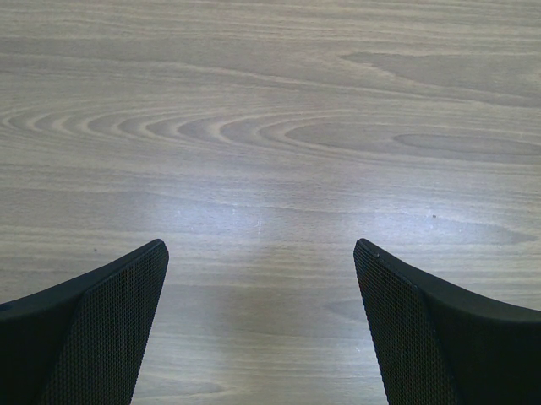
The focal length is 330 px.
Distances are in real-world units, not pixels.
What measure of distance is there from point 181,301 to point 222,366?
2.44 inches

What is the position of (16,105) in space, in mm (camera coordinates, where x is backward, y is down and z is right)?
(-280, -87, -220)

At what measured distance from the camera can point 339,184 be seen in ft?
0.94

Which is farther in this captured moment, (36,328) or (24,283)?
(24,283)

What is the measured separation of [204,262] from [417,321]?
20.9 centimetres

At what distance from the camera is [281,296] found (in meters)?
0.27

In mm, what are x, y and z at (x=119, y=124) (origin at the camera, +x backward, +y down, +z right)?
(-282, -71, -132)

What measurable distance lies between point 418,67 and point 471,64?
51 mm

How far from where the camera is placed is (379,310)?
0.12 metres

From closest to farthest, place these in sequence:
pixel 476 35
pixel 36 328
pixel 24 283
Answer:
1. pixel 36 328
2. pixel 24 283
3. pixel 476 35

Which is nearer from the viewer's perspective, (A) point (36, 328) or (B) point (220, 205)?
(A) point (36, 328)

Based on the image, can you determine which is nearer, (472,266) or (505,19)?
(472,266)

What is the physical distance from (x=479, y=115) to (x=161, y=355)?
34.6cm

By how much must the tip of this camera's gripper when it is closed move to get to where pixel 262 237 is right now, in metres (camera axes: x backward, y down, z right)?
(-0.128, 0.009, -0.003)

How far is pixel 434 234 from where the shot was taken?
0.28 meters

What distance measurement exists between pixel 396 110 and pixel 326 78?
2.68 inches

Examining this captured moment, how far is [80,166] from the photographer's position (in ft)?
0.91

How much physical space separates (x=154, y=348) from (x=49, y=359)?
21.2cm

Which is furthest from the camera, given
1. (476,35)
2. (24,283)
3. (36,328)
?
(476,35)

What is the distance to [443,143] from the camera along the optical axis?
29.4 centimetres

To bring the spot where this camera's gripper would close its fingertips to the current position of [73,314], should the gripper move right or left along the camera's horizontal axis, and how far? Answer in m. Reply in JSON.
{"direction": "left", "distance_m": 0.044}

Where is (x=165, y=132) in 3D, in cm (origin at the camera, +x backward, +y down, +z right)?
(-28.3, -6.4, -9.3)

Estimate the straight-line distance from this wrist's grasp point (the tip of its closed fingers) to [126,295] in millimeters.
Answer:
60

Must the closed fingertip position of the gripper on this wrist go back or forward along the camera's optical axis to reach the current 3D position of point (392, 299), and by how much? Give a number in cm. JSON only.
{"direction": "back", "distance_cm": 4.5}

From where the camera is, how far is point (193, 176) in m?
0.28

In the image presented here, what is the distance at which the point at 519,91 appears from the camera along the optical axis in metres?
0.30

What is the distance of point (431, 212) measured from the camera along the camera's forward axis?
28.6 centimetres
